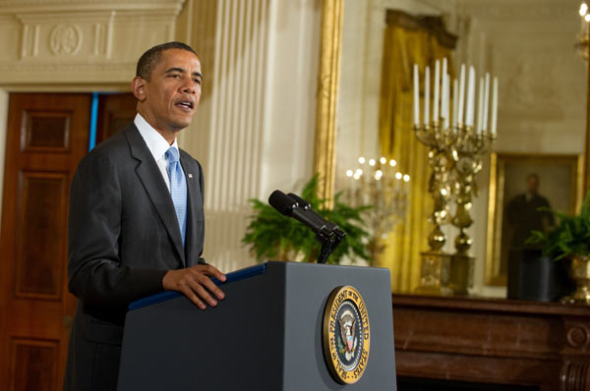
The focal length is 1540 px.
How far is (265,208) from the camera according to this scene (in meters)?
8.98

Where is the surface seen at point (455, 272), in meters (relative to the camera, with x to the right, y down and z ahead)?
(0.96, 0.46, 9.24)

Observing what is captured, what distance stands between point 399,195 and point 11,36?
3.39 metres

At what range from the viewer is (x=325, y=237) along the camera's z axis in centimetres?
337

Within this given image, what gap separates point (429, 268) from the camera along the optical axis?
365 inches

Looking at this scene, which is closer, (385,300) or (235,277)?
(235,277)

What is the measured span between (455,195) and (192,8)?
2.28 metres

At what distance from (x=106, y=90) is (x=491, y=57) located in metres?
2.92

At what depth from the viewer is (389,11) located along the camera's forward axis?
9.77m

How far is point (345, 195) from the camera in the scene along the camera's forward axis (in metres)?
9.52

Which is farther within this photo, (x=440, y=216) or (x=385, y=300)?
(x=440, y=216)

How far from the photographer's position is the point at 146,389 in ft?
10.2

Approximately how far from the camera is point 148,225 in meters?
3.62

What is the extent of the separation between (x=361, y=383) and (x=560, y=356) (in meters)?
5.30

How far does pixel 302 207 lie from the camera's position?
135 inches

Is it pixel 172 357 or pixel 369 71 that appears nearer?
pixel 172 357

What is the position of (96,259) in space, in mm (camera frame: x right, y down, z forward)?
(-436, 142, 3395)

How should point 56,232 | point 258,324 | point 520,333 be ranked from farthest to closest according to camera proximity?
point 56,232 → point 520,333 → point 258,324

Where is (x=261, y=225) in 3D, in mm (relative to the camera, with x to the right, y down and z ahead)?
(-197, 174, 8945)

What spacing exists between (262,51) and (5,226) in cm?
275

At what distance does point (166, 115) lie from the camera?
3828mm

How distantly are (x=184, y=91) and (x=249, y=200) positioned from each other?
5.37 metres

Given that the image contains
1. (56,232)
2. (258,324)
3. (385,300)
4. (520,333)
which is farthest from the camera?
(56,232)
